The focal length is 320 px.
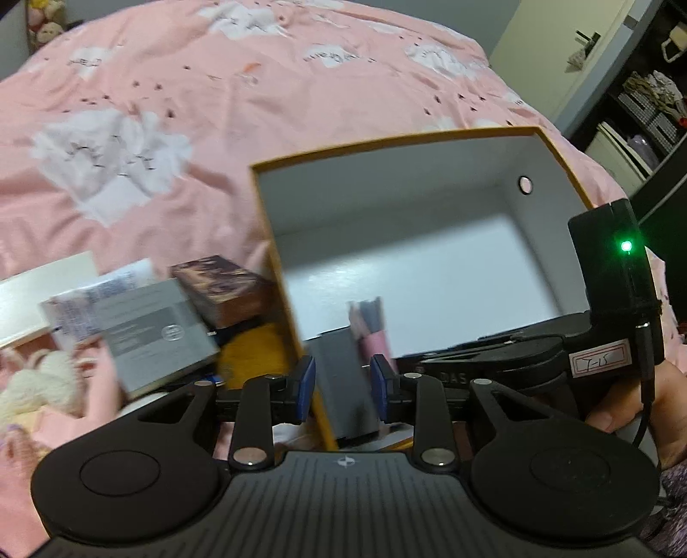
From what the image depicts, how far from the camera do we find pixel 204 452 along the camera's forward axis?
0.058 metres

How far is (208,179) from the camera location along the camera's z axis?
32.3 cm

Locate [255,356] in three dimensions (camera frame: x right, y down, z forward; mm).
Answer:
(-68, 53, 232)

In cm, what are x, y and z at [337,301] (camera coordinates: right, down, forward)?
(-0.8, 1.4, 31.0)

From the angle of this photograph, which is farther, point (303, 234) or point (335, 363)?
point (303, 234)

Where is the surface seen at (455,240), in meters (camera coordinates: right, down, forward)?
(0.124, -0.052, 0.342)

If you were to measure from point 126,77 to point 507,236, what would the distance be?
664mm

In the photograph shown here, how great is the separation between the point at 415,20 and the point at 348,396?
1362 millimetres

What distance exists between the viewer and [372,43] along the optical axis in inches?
26.75

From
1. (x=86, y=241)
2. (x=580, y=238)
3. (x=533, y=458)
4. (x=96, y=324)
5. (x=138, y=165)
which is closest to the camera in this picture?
(x=533, y=458)

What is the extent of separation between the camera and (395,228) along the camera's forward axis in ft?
1.119

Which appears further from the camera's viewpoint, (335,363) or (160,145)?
(160,145)

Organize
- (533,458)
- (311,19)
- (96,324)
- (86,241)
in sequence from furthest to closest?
(311,19)
(86,241)
(96,324)
(533,458)

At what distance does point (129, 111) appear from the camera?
0.317 m

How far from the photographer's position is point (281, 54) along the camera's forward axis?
0.521m

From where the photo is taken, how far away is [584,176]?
43.4 centimetres

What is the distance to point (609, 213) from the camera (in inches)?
4.00

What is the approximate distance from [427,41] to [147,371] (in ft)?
3.337

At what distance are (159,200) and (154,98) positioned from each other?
7.09 inches

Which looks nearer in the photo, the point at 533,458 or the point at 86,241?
the point at 533,458

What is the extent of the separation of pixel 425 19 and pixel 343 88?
2070mm

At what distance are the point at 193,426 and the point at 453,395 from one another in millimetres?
77

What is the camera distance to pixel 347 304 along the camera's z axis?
310 mm
